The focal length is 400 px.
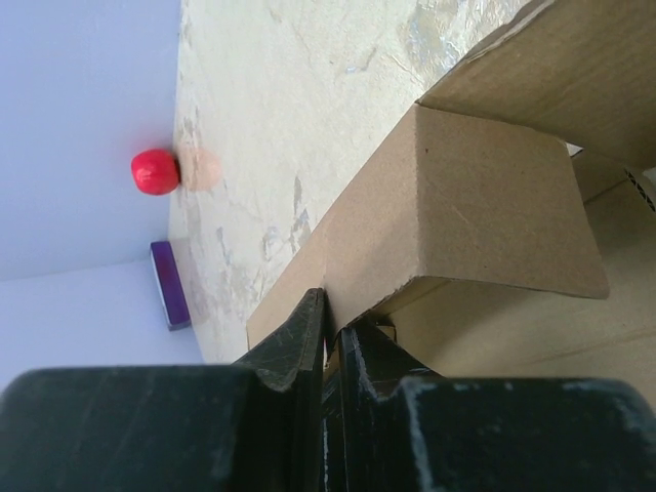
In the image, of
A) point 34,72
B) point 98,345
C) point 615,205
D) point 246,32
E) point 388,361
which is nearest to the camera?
point 388,361

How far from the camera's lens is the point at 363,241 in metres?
0.114

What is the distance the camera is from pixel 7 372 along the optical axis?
0.698 metres

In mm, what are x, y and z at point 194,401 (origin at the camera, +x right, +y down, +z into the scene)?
(-11, 12, 32)

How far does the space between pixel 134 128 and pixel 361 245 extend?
649mm

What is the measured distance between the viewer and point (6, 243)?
70.8 cm

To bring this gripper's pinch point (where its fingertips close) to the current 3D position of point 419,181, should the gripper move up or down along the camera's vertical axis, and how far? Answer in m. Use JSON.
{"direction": "up", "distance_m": 0.034}

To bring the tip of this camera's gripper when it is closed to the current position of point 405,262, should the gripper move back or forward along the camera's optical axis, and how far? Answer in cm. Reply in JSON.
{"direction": "back", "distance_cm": 5.8}

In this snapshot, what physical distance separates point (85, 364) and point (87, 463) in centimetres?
87.2

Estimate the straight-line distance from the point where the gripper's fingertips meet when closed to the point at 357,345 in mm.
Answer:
57

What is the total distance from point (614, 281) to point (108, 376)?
16.6 centimetres

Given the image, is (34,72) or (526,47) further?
(34,72)

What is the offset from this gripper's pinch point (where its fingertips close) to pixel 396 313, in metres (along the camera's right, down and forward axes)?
(0.039, 0.021, 0.106)

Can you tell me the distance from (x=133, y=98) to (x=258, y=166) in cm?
33.7

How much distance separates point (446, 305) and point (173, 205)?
0.678 meters

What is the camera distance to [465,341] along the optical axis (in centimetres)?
21.1

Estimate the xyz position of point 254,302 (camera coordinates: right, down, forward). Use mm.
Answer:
(-96, 60, 477)

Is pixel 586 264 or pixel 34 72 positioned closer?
pixel 586 264

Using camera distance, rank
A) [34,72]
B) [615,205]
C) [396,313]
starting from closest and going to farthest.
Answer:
[615,205]
[396,313]
[34,72]

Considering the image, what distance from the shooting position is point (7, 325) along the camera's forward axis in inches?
29.10

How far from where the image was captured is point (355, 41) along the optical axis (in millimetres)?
244

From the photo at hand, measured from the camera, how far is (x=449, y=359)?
0.734ft

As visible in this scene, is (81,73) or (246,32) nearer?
(246,32)

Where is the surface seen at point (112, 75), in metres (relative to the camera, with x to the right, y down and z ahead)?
(-0.314, -0.248, 0.558)

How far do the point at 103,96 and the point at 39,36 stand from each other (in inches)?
4.00

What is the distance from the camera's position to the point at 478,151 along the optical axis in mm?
101

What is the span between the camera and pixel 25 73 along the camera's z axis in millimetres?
509
